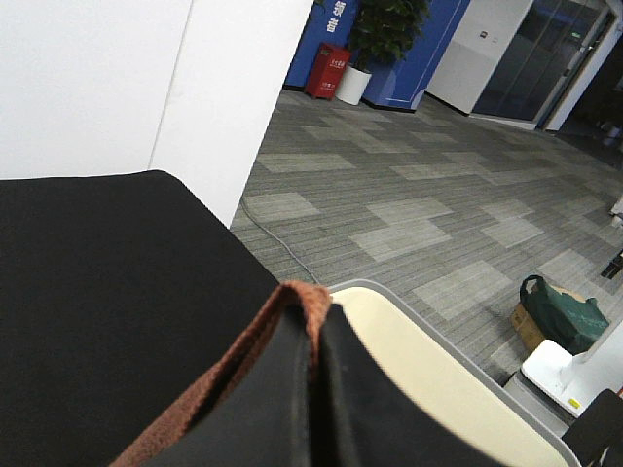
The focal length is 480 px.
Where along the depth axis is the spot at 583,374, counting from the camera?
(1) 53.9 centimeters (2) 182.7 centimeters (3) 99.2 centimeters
(2) 182.7 centimeters
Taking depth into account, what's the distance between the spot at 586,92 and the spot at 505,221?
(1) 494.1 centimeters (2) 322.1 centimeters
(1) 494.1 centimeters
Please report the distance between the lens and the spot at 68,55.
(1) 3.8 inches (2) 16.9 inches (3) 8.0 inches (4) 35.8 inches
(4) 35.8 inches
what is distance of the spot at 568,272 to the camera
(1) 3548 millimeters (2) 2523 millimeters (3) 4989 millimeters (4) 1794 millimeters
(1) 3548 millimeters
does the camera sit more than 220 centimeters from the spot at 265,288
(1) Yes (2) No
(2) No
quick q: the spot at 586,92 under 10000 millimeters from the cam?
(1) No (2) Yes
(2) Yes
